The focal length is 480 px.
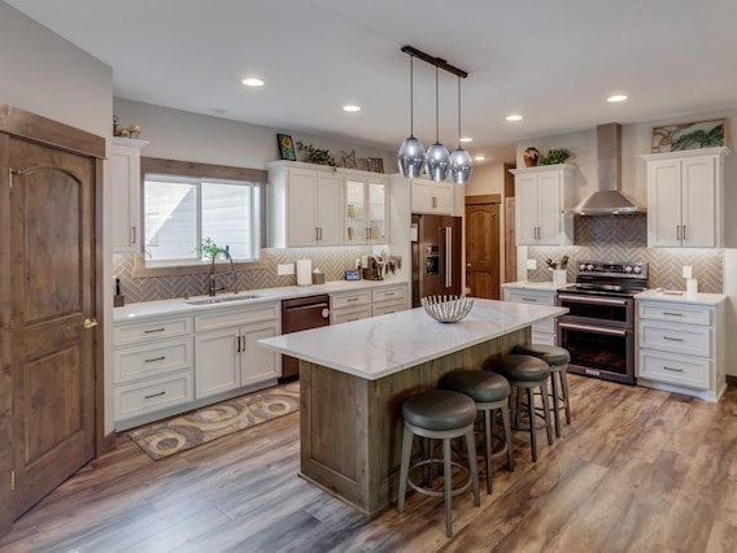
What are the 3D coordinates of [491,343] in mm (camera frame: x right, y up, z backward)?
(910, -495, -3543)

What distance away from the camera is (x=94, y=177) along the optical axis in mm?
3281

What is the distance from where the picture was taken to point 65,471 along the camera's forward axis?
3.04 m

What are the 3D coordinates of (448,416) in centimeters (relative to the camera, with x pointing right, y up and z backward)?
(41, -71, -245)

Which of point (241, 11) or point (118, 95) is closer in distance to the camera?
point (241, 11)

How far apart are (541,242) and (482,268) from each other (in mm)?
2965

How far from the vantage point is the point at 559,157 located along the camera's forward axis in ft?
18.0

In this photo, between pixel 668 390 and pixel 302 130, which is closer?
pixel 668 390

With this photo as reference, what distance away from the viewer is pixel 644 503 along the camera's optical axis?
2.66 metres

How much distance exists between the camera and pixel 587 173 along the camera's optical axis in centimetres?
541

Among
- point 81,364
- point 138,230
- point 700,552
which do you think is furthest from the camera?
point 138,230

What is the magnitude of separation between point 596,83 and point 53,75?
383cm

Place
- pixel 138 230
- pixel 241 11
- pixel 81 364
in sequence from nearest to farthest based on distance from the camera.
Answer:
pixel 241 11 → pixel 81 364 → pixel 138 230

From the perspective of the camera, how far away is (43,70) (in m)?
2.85

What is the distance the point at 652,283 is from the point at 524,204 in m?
1.62

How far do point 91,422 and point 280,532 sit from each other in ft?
5.50

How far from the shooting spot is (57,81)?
2970 mm

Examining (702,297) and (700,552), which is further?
(702,297)

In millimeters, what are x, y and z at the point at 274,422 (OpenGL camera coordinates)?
(-762, -1186, -3941)

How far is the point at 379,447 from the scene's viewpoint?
262cm

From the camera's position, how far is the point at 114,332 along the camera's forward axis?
12.0 feet

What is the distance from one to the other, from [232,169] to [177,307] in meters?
1.61

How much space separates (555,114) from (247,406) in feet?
13.4
